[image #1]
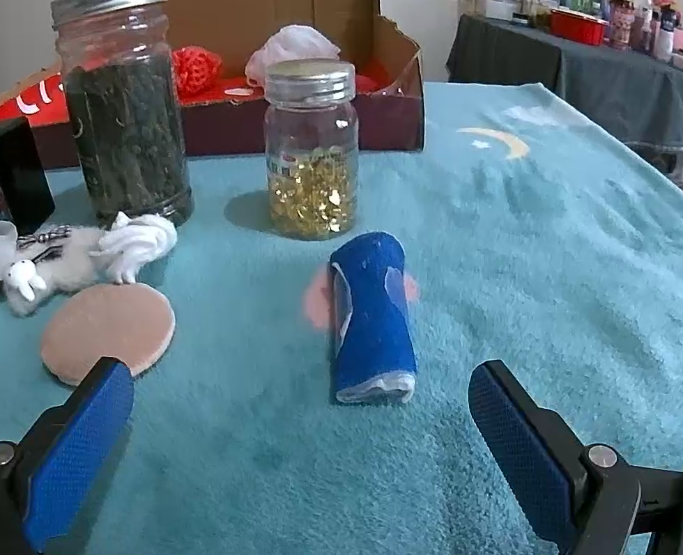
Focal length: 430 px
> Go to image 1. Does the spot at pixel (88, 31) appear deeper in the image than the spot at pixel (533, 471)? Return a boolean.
True
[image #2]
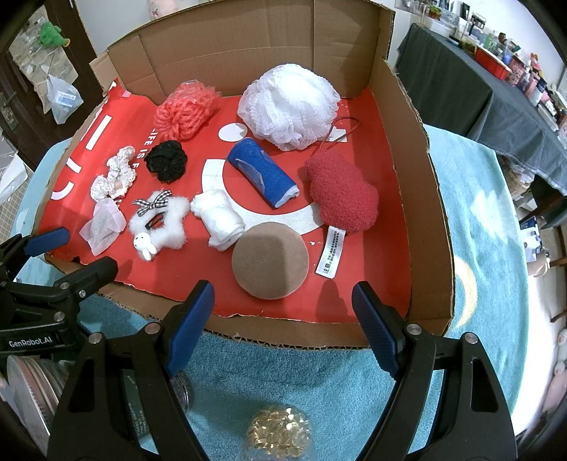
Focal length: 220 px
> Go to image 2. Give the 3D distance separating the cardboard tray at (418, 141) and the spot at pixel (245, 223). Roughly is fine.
Approximately 13 centimeters.
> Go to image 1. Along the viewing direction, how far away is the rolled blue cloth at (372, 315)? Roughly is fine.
Approximately 14 centimeters.
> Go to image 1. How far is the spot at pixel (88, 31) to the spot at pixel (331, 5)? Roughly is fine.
Approximately 38 centimeters.
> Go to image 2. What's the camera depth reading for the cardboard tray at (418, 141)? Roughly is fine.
Approximately 11 centimeters.
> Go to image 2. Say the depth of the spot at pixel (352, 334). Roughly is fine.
Approximately 11 centimeters.
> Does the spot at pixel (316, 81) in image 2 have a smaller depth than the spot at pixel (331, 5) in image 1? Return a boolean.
True
